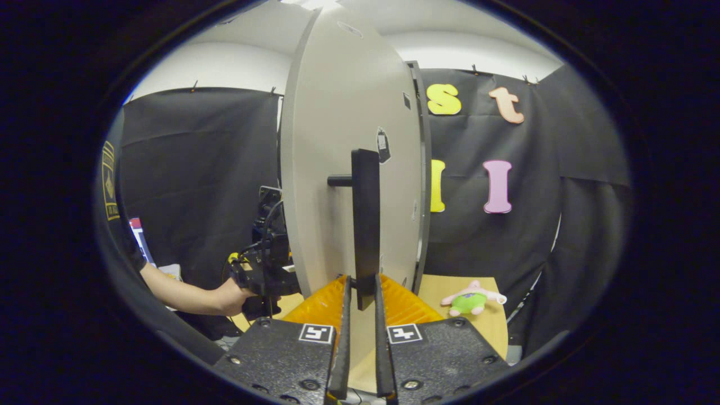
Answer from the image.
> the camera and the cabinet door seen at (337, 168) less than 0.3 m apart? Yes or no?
Yes.
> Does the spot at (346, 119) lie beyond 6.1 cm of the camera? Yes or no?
Yes.
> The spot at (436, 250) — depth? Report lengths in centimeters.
Estimated at 85.7 cm.
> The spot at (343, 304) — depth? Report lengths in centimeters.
Somewhere near 9.4 cm.
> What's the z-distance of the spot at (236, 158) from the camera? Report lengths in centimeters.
The depth is 59.2 cm.
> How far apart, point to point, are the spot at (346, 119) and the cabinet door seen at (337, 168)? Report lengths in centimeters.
About 5.1 cm apart.
